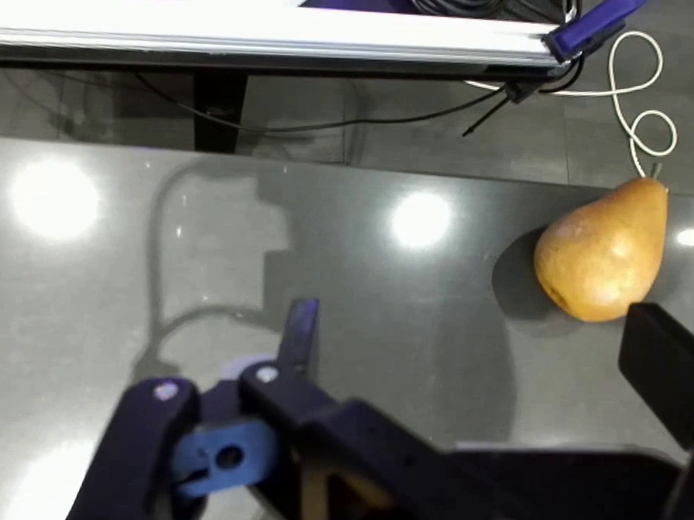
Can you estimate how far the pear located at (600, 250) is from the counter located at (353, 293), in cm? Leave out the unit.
14.0
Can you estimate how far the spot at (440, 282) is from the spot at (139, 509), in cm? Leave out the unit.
27.5
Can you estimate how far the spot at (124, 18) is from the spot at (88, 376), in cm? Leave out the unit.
23.7
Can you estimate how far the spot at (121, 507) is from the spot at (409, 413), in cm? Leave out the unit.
25.7
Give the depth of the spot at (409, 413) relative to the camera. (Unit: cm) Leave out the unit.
32.3
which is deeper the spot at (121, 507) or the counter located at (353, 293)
counter located at (353, 293)
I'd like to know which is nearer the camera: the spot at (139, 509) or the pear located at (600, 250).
spot at (139, 509)
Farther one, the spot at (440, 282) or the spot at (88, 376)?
spot at (440, 282)
